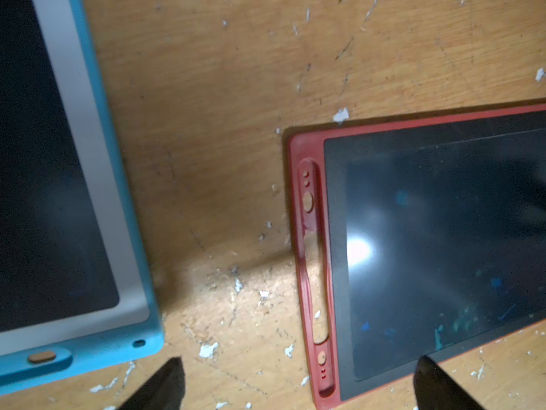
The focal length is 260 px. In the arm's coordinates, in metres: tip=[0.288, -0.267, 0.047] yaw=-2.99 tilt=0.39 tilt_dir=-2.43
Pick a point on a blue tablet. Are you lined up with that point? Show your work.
Blue tablet: pixel (11, 185)
Where the gripper would land: (268, 311)
Gap right in the image ≈ -0.084 m
Gap up in the image ≈ 0.062 m
Image right, in the arm's axes = (cos(yaw), sin(yaw)) = (cos(-2.99), sin(-2.99)) = (-0.989, -0.151)
Image up, in the arm's axes = (-sin(yaw), cos(yaw)) = (0.151, -0.989)
Move = gap right × image right + gap up × image up = -0.084 × (-0.989, -0.151) + 0.062 × (0.151, -0.989) = (0.092, -0.049) m
Goal = tip + move = (0.288, -0.267) + (0.092, -0.049) = (0.380, -0.316) m
Distance to move = √(0.092² + (-0.049)²) = 0.104 m
Lined up (within 0.02 m)? 0.104 ≥ 0.02, so no
